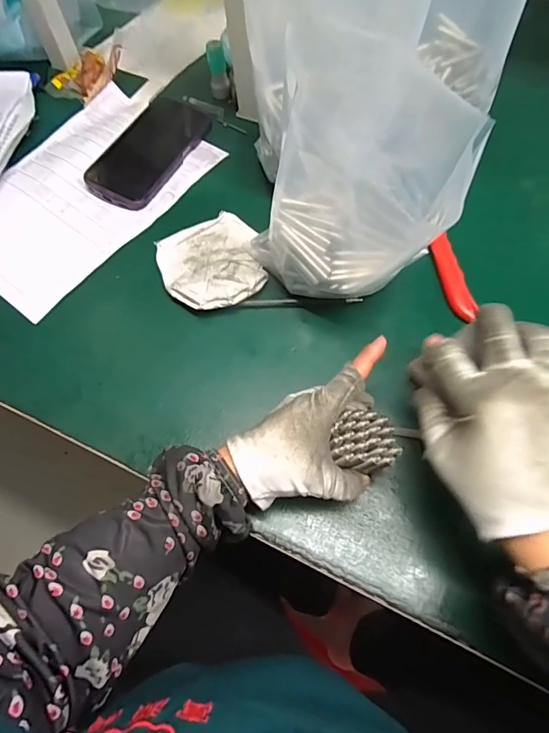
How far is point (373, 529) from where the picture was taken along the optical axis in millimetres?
330

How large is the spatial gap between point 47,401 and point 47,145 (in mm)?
368

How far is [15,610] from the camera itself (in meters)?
0.254

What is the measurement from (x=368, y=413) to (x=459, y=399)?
72 mm

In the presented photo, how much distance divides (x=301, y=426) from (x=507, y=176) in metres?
0.421

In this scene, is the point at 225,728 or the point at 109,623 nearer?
the point at 225,728

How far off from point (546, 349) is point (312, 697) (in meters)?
0.282

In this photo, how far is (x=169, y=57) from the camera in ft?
2.105

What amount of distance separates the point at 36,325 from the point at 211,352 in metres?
0.182

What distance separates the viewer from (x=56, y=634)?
0.837 ft

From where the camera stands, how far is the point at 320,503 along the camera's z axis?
0.341 metres

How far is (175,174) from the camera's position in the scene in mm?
517

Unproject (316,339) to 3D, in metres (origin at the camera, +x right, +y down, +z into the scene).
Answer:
(0.039, -0.025, 0.407)

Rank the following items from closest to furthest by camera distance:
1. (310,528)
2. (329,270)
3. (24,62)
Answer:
(310,528) < (329,270) < (24,62)

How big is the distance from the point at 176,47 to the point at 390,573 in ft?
2.455

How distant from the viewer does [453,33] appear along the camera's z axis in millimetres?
451

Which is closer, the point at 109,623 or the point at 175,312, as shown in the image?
the point at 109,623

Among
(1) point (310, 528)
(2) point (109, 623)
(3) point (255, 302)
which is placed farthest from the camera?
(3) point (255, 302)

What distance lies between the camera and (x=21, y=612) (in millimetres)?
254

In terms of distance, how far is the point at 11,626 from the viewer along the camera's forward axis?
0.817 ft

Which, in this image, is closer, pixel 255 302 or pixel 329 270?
pixel 329 270

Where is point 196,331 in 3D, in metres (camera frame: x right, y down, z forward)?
(-0.075, -0.033, 0.418)

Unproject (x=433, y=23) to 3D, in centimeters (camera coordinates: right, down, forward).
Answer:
(16.6, -35.9, 45.5)
